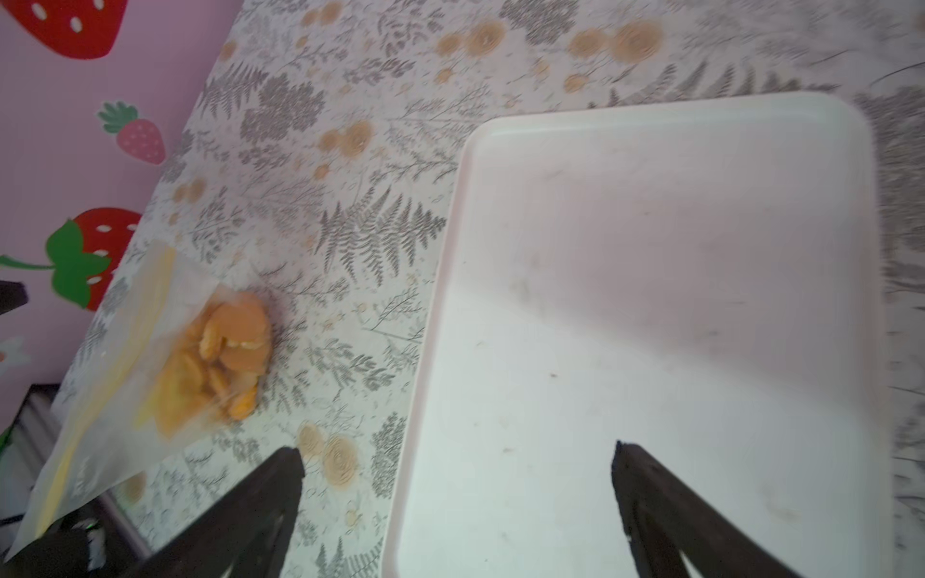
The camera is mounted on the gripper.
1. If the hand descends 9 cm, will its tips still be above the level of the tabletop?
yes
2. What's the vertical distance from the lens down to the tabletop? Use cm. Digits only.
26.0
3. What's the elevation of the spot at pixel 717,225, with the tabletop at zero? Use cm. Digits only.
0.0
